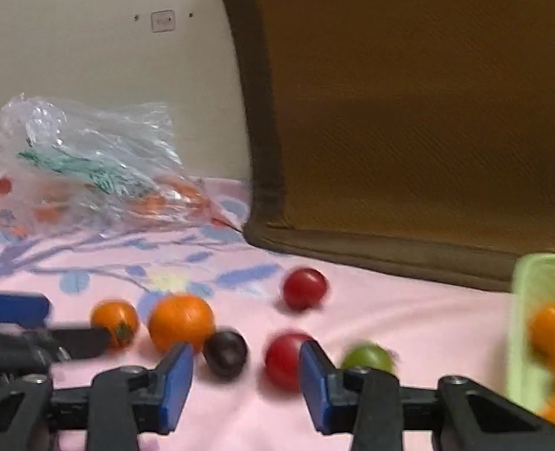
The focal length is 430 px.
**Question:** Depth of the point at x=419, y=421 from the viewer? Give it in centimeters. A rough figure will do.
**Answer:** It's roughly 9 centimeters from the lens.

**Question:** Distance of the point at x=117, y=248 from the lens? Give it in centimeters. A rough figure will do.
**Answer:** It's about 39 centimeters away.

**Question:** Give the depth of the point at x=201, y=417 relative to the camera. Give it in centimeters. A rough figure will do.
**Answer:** 20 centimeters, roughly.

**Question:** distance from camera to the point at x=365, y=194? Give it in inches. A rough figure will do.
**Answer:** About 16 inches.

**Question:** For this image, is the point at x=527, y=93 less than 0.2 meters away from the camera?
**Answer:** no

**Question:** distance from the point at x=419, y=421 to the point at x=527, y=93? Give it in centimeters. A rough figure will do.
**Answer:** My estimate is 33 centimeters.

